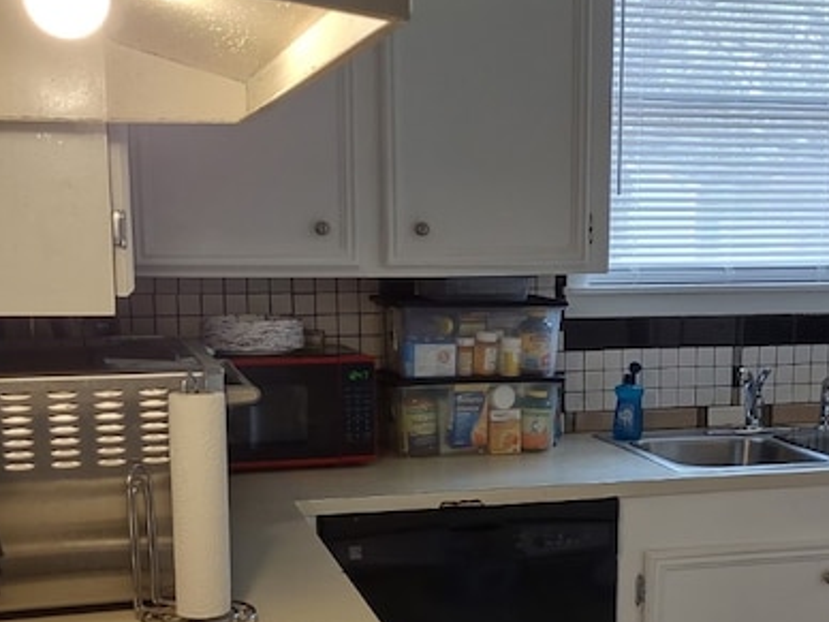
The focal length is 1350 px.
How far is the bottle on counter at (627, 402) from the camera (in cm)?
343.0
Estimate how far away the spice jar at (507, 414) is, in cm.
319.3
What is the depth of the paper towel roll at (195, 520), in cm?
187.6
